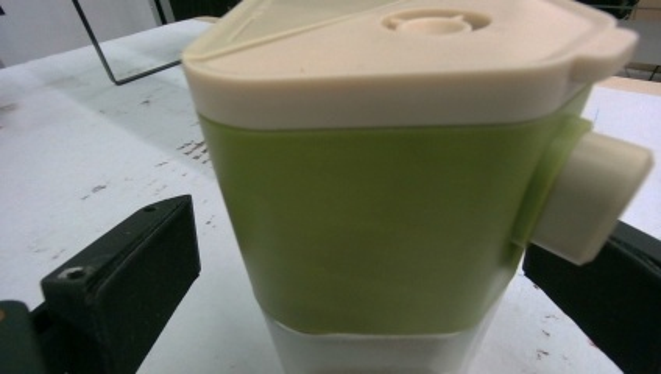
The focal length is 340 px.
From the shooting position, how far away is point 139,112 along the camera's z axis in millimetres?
327

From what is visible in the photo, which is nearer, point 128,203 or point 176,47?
point 128,203

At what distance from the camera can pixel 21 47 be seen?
159.3 cm

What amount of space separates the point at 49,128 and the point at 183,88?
12.8cm

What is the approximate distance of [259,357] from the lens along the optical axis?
0.137 meters

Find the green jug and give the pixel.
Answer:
[374,203]

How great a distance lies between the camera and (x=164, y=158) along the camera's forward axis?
10.20 inches

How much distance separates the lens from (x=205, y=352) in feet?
0.460

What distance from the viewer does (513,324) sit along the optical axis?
0.141 meters

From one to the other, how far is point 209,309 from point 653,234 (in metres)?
0.224

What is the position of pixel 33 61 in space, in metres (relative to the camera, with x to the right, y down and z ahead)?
(-0.430, -0.181, 0.488)

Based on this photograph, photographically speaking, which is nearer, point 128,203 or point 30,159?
point 128,203

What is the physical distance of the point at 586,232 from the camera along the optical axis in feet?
0.130

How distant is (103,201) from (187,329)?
0.125 meters

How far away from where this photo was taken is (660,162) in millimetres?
217

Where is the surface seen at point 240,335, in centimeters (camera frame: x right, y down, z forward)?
(-3.8, 6.4, 14.5)

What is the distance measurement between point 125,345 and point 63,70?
0.533 meters

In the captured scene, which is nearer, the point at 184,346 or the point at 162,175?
the point at 184,346
